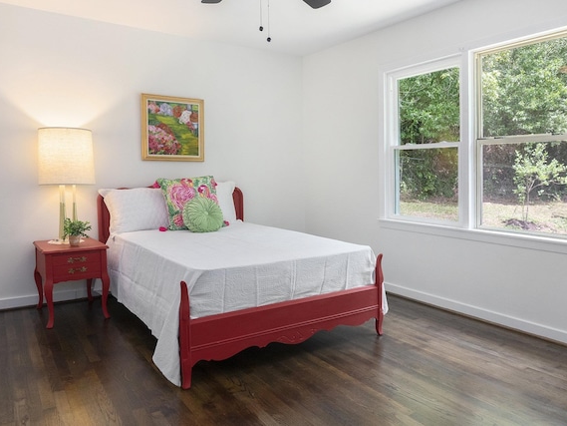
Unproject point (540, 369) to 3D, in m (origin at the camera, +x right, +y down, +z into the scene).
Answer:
(1.52, 0.92, 2.75)

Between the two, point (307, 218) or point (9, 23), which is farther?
point (307, 218)

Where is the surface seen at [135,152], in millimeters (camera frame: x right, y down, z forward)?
(-1445, -592, 4584)

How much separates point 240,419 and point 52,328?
2050mm

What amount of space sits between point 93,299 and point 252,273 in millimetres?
2288

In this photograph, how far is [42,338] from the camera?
10.9ft

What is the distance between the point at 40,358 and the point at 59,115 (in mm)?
2218

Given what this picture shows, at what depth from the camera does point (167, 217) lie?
4361mm

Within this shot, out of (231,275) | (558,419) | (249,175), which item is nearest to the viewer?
(558,419)

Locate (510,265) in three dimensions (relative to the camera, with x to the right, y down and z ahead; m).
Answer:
(1.69, 0.39, 3.47)

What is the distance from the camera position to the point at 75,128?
13.5ft

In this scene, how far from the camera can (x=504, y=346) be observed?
312cm

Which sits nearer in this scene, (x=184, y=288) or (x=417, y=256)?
(x=184, y=288)

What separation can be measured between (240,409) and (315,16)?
330cm

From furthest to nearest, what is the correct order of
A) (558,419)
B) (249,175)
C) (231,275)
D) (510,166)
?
(249,175) → (510,166) → (231,275) → (558,419)

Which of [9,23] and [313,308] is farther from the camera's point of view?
[9,23]

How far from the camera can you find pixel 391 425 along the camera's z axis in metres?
2.14

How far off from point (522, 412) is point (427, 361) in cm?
68

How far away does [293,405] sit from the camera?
7.68 ft

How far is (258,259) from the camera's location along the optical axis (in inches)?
114

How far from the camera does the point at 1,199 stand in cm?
399

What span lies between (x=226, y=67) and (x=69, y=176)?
2.11 metres

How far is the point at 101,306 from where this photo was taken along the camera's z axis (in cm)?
418
